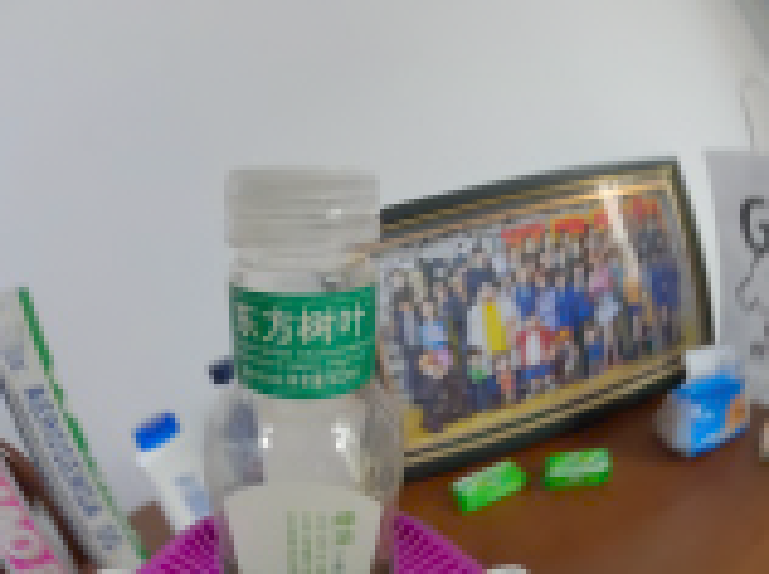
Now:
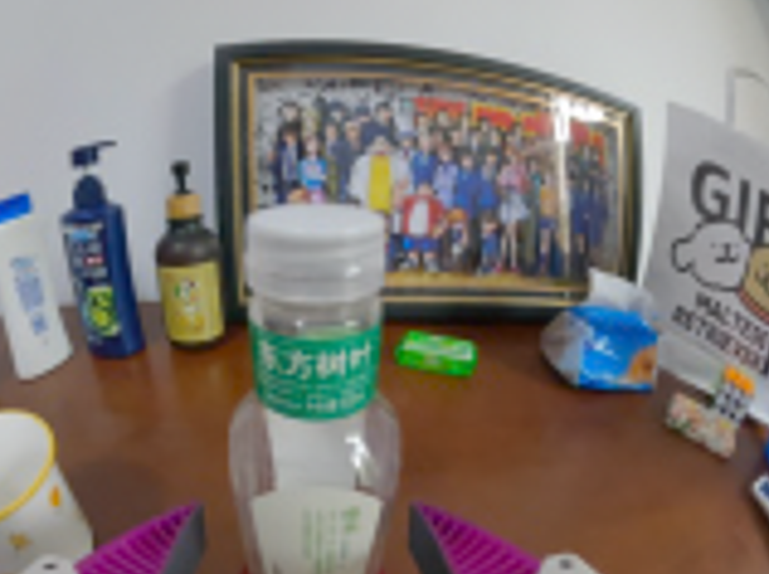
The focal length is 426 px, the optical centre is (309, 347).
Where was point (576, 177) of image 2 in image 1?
[647, 254]
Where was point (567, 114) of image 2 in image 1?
[623, 194]
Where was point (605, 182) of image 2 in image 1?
[669, 245]
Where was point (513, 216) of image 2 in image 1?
[608, 315]
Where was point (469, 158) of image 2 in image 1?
[561, 276]
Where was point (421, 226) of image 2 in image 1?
[536, 355]
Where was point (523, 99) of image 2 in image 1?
[587, 199]
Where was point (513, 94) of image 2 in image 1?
[579, 197]
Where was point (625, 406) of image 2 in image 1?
[728, 455]
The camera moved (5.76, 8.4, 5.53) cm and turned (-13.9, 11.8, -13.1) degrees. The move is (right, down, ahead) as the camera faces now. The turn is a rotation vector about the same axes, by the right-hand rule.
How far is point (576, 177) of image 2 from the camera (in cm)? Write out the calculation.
In image 1: (647, 254)
Lens distortion: too large to triangulate
Depth by eye ≈ 46.5 cm
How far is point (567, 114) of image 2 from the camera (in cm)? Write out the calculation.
In image 1: (623, 194)
Lens distortion: too large to triangulate
Depth by eye ≈ 43.2 cm
